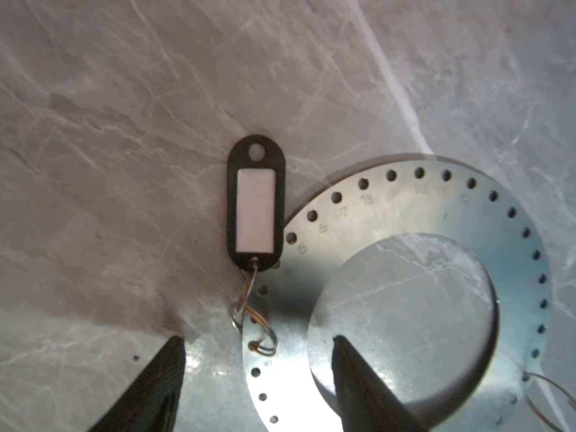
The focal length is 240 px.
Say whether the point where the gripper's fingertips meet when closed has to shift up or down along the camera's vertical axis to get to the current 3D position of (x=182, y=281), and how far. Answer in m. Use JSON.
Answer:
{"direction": "up", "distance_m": 0.024}

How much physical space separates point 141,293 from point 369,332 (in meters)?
0.099

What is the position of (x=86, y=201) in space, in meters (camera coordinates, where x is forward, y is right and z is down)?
(0.083, -0.076, -0.005)

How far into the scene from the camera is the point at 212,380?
0.104 metres

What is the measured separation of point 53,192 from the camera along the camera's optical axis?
80 mm

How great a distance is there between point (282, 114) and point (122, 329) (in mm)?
104

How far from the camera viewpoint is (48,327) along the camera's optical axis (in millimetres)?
88

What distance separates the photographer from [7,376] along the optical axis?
88 mm

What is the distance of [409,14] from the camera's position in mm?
93

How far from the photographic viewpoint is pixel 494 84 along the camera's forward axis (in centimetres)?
10.4

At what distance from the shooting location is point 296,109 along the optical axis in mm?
92

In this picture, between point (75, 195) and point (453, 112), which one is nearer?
point (75, 195)

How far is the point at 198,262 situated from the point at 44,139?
70mm

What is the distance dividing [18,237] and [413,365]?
0.569 feet

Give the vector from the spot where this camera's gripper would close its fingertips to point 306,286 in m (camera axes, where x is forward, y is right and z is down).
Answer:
(0.010, 0.020, -0.022)

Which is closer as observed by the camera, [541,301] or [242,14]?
[242,14]

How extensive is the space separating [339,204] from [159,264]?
75 millimetres

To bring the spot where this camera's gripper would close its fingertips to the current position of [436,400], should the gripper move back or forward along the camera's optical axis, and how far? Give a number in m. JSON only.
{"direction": "forward", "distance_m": 0.032}

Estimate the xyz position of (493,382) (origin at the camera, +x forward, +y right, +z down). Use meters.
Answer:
(0.130, 0.096, 0.074)

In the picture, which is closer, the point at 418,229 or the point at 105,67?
the point at 105,67

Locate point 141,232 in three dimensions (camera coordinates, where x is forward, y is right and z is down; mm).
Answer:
(88, -57, 6)

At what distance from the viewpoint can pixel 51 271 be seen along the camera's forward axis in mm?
84

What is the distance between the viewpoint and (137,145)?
83mm

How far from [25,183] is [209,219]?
0.224 feet

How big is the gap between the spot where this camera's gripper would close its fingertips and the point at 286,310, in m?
0.019
